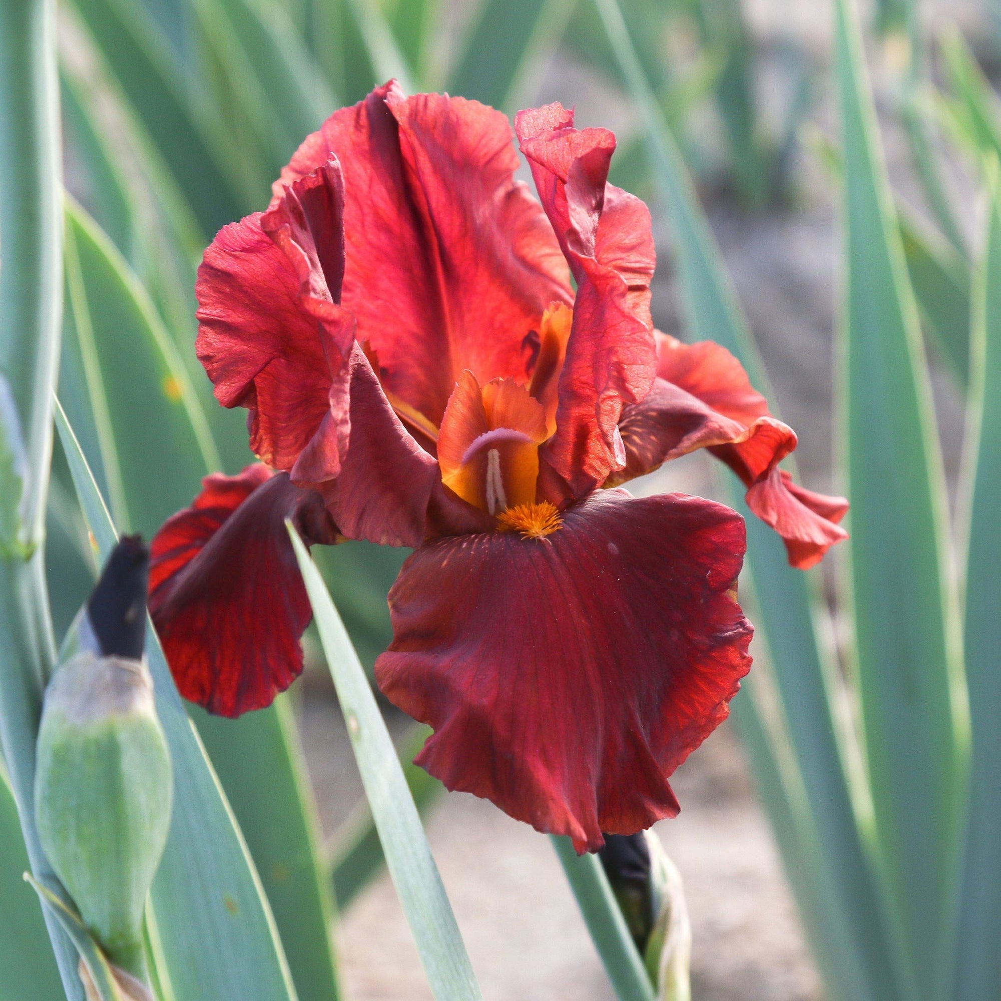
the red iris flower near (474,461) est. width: 13.0 centimeters
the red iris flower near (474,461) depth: 27.6 centimeters
